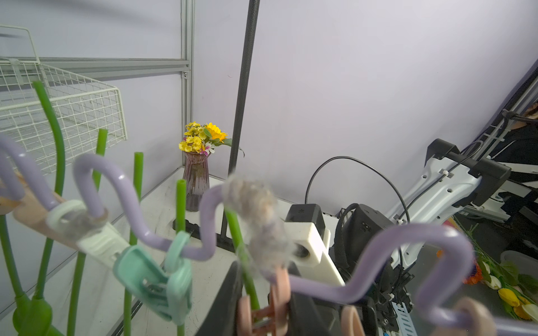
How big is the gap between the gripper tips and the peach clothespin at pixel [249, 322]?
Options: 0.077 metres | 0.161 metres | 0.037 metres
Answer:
0.037 metres
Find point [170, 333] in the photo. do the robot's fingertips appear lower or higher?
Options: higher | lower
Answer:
higher
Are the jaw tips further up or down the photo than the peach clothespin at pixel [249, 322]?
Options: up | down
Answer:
up
